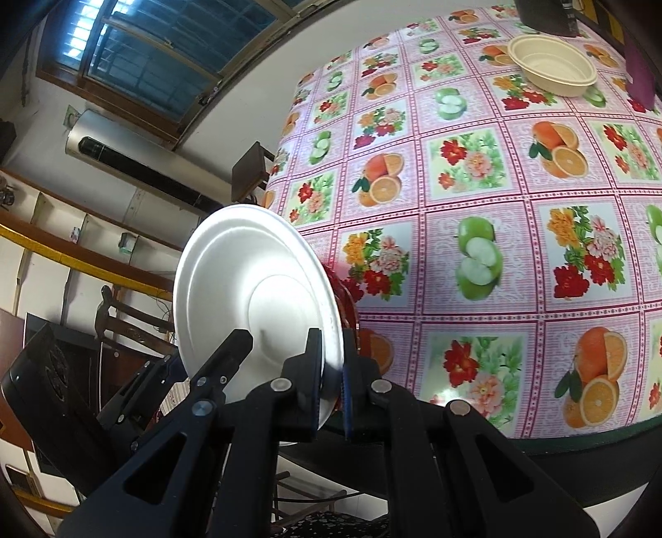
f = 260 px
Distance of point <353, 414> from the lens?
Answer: Looks like 0.07 m.
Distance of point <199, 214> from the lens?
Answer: Looks like 1.83 m.
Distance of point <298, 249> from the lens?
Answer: Looks like 0.10 m.
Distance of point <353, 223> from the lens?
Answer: Looks like 0.33 m.
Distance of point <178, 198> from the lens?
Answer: Looks like 1.59 m.
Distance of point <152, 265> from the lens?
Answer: Looks like 1.69 m.
